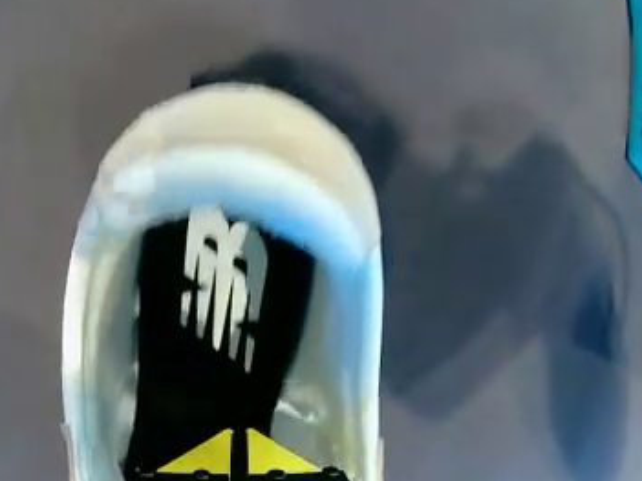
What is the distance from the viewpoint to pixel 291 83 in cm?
16.3

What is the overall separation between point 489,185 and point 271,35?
0.433ft

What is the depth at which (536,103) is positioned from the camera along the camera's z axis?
196 millimetres

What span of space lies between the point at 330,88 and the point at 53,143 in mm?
128

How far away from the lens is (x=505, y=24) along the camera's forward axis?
0.606 ft

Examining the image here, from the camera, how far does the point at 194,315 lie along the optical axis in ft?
0.398

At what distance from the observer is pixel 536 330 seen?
0.727 feet

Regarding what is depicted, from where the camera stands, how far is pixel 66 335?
7.9 centimetres

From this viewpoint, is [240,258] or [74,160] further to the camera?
[74,160]

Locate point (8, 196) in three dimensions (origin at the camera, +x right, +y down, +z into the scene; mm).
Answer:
(-144, -26, 136)

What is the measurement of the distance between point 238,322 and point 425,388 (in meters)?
0.134

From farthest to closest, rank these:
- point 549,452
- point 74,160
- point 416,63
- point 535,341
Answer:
point 549,452 → point 535,341 → point 416,63 → point 74,160

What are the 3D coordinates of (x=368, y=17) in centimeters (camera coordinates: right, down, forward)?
(2.8, -10.9, 16.6)

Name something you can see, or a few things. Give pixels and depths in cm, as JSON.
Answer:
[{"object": "dark insole", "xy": [227, 280], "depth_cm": 12.1}]

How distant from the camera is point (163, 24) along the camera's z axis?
0.474ft

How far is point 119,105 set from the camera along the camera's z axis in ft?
0.477

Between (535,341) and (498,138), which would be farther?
(535,341)

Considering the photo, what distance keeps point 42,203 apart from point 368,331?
0.151m
